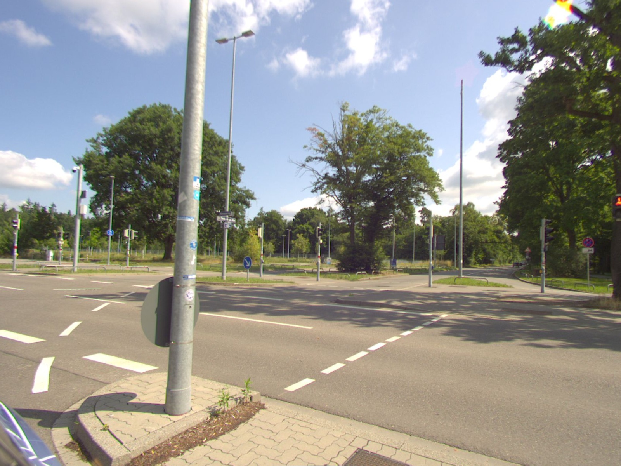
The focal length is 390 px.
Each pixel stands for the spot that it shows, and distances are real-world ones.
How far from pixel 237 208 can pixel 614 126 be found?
41286mm

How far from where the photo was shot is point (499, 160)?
45.7 m

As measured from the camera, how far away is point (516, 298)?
14.4m

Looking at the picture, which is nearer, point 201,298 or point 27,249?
point 201,298

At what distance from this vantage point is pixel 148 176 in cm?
5070

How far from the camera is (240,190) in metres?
54.9

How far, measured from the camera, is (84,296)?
12548 mm

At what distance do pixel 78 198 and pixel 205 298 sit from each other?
14672 mm

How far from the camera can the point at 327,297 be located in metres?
13.8

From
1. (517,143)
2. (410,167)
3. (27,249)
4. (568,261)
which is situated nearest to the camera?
(410,167)

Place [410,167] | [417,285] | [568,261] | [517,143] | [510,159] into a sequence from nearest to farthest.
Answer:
1. [417,285]
2. [410,167]
3. [568,261]
4. [517,143]
5. [510,159]

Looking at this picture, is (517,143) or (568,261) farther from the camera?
(517,143)

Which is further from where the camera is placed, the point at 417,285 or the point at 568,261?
the point at 568,261

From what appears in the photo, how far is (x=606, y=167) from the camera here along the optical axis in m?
34.7

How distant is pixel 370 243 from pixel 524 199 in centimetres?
1958

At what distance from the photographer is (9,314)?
8.93 metres

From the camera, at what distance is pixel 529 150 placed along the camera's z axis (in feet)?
150

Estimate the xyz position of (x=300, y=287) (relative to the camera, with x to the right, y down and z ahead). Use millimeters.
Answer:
(-449, 2594, 19119)

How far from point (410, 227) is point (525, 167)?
61.3ft

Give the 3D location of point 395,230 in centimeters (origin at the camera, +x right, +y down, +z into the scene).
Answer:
(771, -26, 3479)

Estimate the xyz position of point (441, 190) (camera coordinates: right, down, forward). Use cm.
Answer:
(1124, -351, 3268)

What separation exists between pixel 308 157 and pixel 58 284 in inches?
929

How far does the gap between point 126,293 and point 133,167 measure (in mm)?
34577
